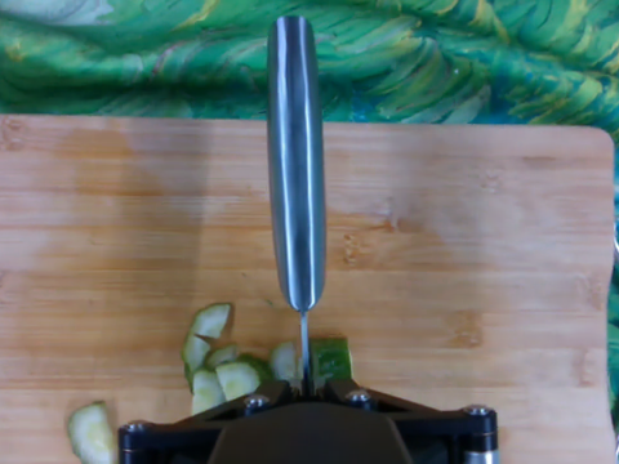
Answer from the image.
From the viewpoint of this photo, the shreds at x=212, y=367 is 30 cm away.
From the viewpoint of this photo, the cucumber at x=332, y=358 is 30 cm away.
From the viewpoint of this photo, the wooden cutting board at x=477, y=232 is 31 cm away.
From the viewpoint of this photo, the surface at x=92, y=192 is 30 cm away.
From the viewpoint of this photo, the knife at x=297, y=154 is 16 cm away.
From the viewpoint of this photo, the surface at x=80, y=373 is 31 cm away.
